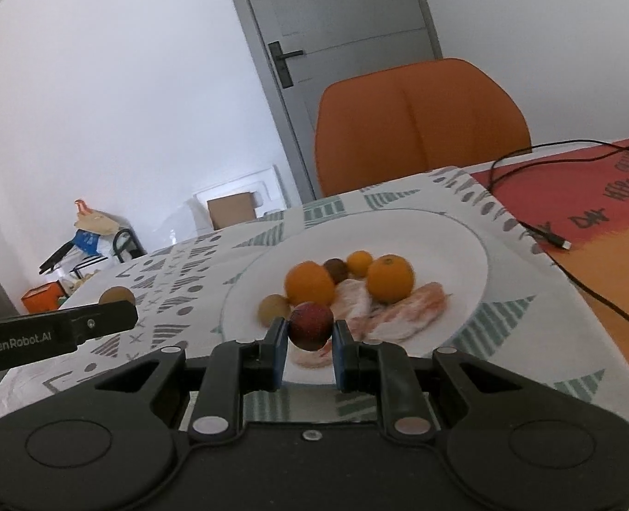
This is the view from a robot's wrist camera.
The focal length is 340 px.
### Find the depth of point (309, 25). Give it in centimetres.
137.0 cm

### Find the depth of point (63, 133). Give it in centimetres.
156.6 cm

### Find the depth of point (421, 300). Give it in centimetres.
22.8 cm

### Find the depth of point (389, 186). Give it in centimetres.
49.1 cm

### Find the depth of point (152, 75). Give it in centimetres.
146.2 cm

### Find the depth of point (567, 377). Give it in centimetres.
15.7 cm

